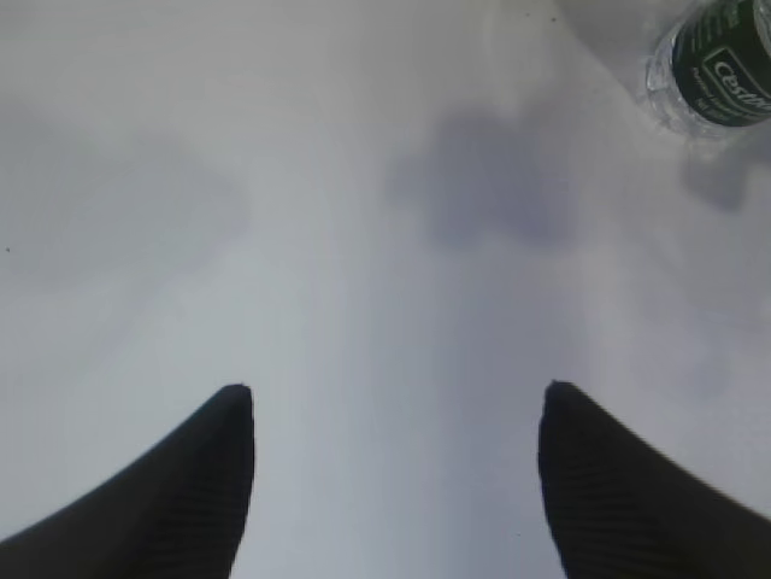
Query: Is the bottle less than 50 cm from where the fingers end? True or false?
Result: true
